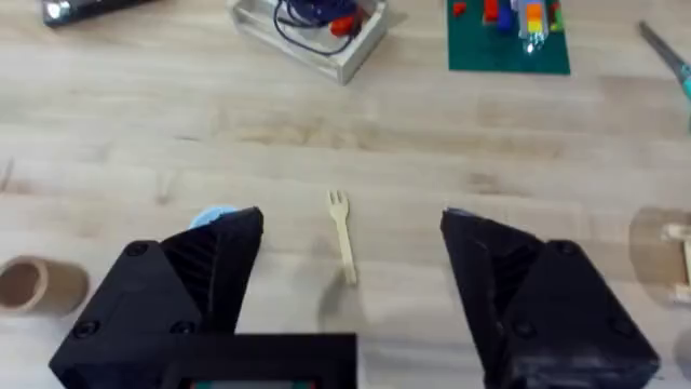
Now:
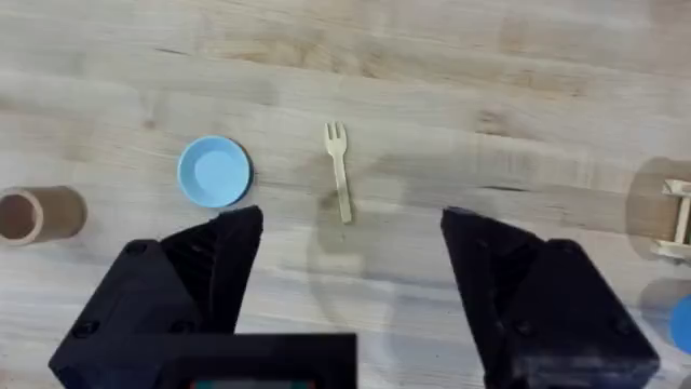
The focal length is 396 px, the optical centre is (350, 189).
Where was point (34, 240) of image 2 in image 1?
[32, 308]
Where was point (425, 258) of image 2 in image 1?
[437, 320]
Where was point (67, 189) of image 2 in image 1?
[74, 263]
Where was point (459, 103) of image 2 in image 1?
[450, 168]
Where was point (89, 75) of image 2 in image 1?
[113, 160]
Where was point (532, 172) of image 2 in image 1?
[530, 227]
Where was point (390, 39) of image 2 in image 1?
[382, 119]
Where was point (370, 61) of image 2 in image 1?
[366, 137]
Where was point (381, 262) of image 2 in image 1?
[391, 326]
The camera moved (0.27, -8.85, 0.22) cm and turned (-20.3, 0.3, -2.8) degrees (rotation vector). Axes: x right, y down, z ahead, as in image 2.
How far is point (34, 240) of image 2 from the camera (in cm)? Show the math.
Same point in image 1: (32, 308)
Lens distortion: small
Without the rotation = (32, 308) rotated by (20.3, -0.3, 2.8) degrees = (38, 149)
Shift in y = 149 − 240 = -91 px
Pixels from centre = 149 − 189 = -40 px
Depth = (focal length × move down − pixels from centre × move ahead) ÷ shift = (396 × (-8.85) − (-40) × 0.22) ÷ (-91) = (-3504.6 − (-8.8)) ÷ (-91) = -3495.8 ÷ (-91) = 38.4 cm
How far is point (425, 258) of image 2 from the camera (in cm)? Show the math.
Same point in image 1: (437, 320)
Lens distortion: small
Without the rotation = (437, 320) rotated by (20.3, -0.3, 2.8) degrees = (428, 179)
Shift in y = 179 − 258 = -79 px
Pixels from centre = 179 − 189 = -10 px
Depth = (focal length × move down − pixels from centre × move ahead) ÷ shift = (396 × (-8.85) − (-10) × 0.22) ÷ (-79) = (-3504.6 − (-2.2)) ÷ (-79) = -3502.4 ÷ (-79) = 44.3 cm
